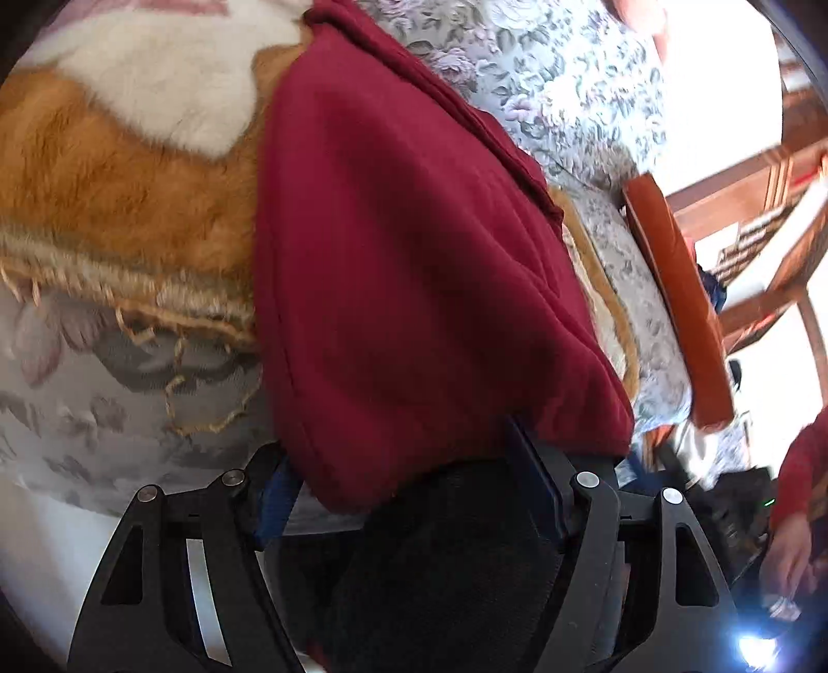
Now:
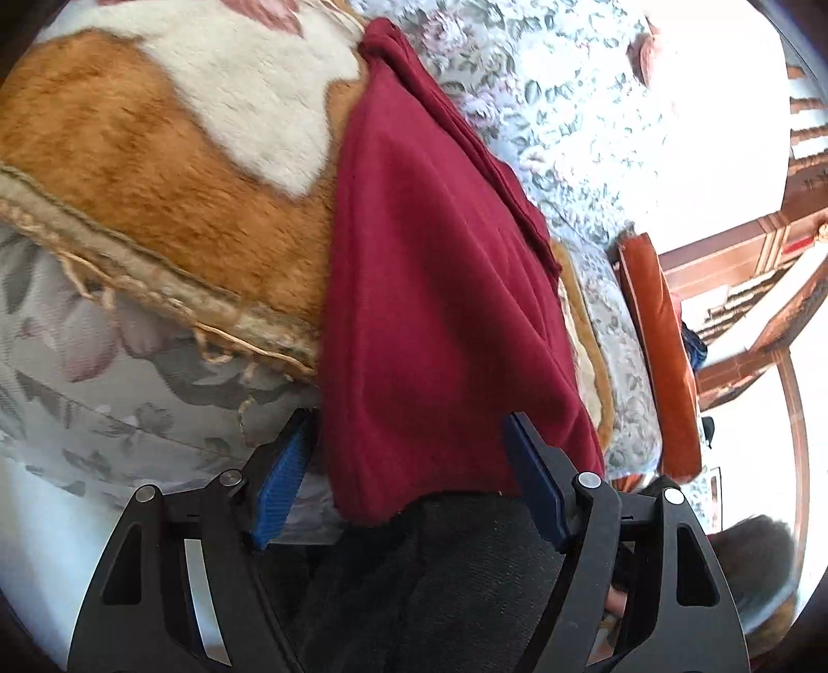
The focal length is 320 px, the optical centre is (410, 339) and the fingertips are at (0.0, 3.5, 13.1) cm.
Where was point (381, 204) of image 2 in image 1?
[315, 149]
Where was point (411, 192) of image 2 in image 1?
[356, 138]
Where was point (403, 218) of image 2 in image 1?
[347, 164]
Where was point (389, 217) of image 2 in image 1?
[328, 162]
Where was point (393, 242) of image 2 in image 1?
[334, 188]
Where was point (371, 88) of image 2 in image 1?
[312, 48]
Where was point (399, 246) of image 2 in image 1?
[344, 192]
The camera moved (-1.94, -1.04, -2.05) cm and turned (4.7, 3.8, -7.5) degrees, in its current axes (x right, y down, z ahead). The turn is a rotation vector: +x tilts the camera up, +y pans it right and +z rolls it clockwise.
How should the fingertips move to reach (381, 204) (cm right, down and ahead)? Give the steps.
Same point in image 1: (315, 149)
Lens distortion: too large to triangulate
Depth ≈ 11.1 cm
Right of the camera ≈ -1.1 cm
Down from the camera ≈ -5.0 cm
From the fingertips = (right, down, depth) − fingertips = (-1.1, -5.0, 11.1) − (0.0, 3.5, 13.1) = (-1.1, -8.5, -2.0) cm
Between the fingers? no
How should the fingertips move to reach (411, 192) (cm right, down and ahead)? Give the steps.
Same point in image 1: (356, 138)
Lens distortion: too large to triangulate
Depth ≈ 11.7 cm
Right of the camera ≈ 0.0 cm
Down from the camera ≈ -5.8 cm
From the fingertips = (right, down, depth) − fingertips = (0.0, -5.8, 11.7) − (0.0, 3.5, 13.1) = (0.0, -9.3, -1.4) cm
Between the fingers? no
